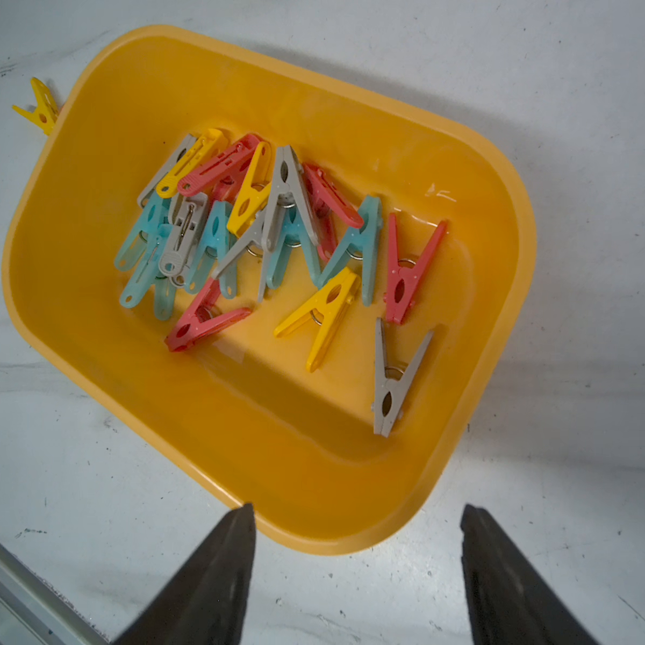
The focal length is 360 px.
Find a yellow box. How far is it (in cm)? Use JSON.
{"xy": [265, 428], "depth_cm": 20.1}
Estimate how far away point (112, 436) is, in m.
0.24
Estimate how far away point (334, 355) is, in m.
0.21
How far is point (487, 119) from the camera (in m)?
0.20
